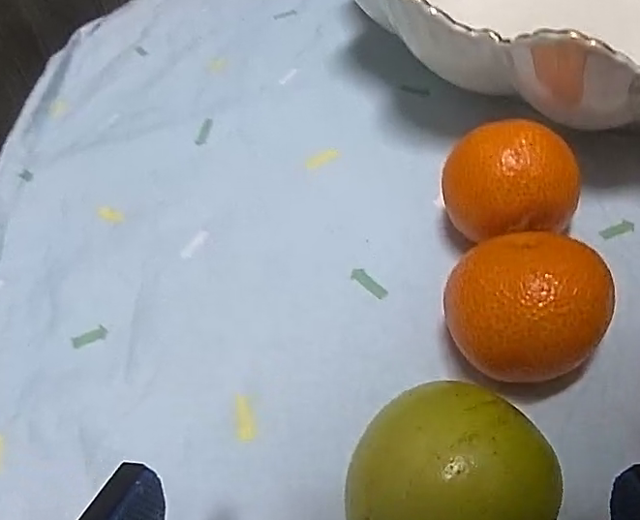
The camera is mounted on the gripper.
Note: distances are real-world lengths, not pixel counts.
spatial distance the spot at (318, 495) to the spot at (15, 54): 17.9in
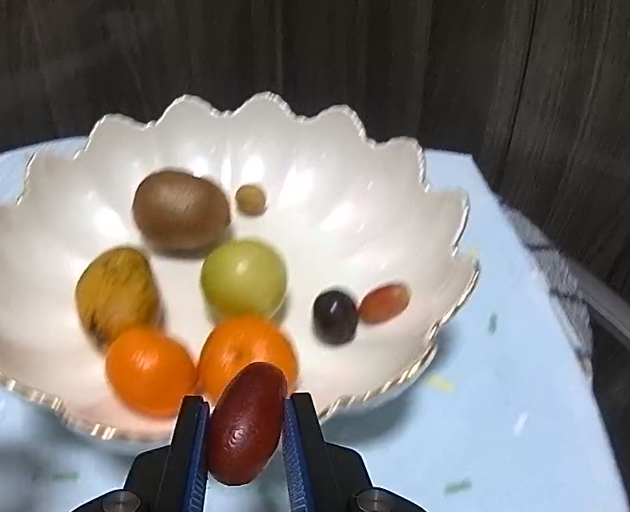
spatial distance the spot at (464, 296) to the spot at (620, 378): 11.9in
